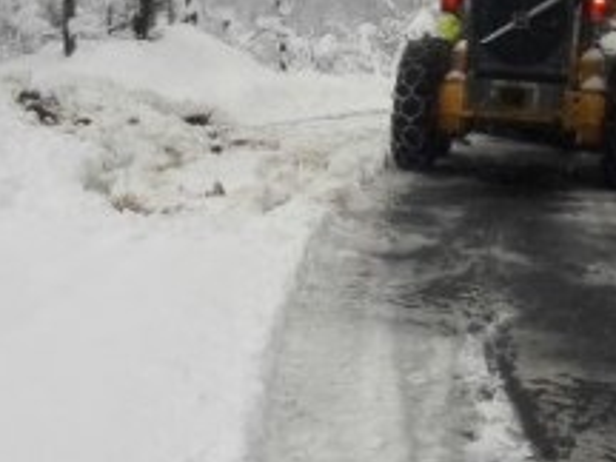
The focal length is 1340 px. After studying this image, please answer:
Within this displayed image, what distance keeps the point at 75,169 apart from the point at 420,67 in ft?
9.32

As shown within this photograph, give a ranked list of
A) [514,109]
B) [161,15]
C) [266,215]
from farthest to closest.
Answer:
[161,15] → [514,109] → [266,215]

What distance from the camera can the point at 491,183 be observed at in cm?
1042

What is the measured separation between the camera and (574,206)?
31.6 ft

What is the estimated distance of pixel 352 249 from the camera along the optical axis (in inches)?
317

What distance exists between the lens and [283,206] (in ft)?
29.0

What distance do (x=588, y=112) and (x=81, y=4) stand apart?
788 centimetres

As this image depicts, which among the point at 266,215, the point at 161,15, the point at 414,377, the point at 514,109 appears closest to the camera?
the point at 414,377

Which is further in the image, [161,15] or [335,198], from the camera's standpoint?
[161,15]

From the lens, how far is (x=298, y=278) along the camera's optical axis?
7.29 m

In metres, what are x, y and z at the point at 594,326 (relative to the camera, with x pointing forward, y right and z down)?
(6.67, 1.43, 0.48)

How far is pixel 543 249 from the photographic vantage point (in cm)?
827

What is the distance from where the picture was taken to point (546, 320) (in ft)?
22.1

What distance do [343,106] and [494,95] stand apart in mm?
4566

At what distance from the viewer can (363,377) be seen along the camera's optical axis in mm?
5794

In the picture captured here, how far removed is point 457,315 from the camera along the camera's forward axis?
678 cm

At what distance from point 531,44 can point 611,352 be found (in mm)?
4617

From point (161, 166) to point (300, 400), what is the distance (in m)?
4.77

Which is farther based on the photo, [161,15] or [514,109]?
[161,15]

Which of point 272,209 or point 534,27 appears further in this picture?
point 534,27

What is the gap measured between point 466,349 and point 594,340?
0.68 m

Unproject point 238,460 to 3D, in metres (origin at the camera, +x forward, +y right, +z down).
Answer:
(4.71, -0.24, 0.79)

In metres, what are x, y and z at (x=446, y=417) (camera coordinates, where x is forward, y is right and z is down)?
(5.36, 0.55, 0.74)
